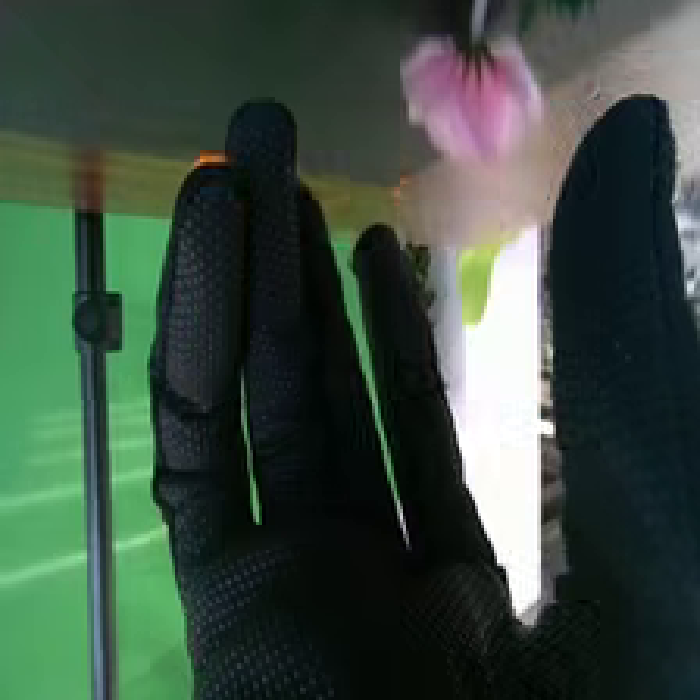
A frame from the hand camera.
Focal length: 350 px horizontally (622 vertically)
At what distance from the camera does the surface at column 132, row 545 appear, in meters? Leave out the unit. 0.994
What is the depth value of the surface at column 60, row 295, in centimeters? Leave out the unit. 95.2
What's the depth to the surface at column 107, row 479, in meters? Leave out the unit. 0.323
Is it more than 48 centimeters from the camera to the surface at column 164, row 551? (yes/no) yes
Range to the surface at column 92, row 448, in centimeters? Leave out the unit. 31.4
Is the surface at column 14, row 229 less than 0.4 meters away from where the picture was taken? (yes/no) no
